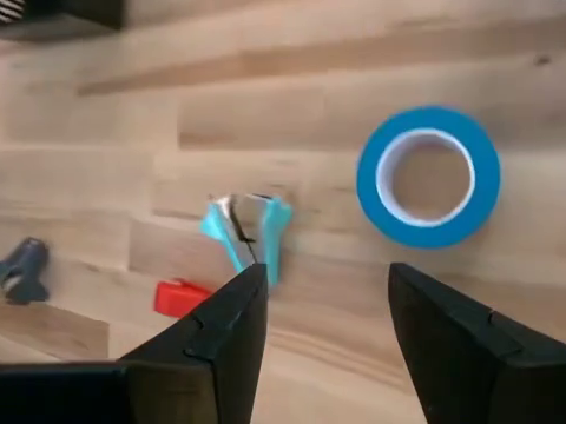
Quick check: how far is the spot at <409, 191> from the spot at <498, 116> (centimetres)? Tell me briefly. Answer: The distance is about 5.2cm.
How much more remote from the camera is the spot at <57, 68> than the spot at <363, 133> (centimetres)? Tell me briefly. Answer: Just about 12.8cm.
Based on this photo, what's the distance between the spot at <41, 375> and the spot at <57, 68> (centimetres)? Tell me briefly. Answer: Roughly 36.4cm.
Distance from camera to the spot at <40, 178> minus distance to the spot at <41, 375>: what is it (centimetres)? Tell me briefly. Answer: Something like 30.7cm.
Give me the range from the camera to the spot at <372, 64>. Use centimetres. Tell me briefly. Answer: Maybe 19.7cm.
Depth estimate for the spot at <409, 191>, please. Use centimetres. Tell me briefly. Answer: Its depth is about 18.9cm.
